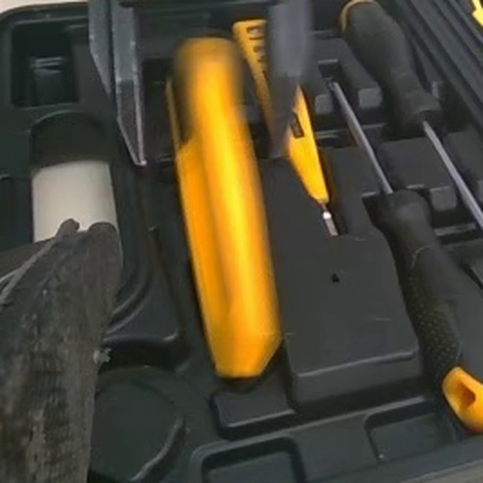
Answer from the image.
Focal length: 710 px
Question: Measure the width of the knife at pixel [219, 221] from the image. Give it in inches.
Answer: 1.0 in

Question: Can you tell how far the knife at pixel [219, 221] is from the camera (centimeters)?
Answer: 21.1 cm

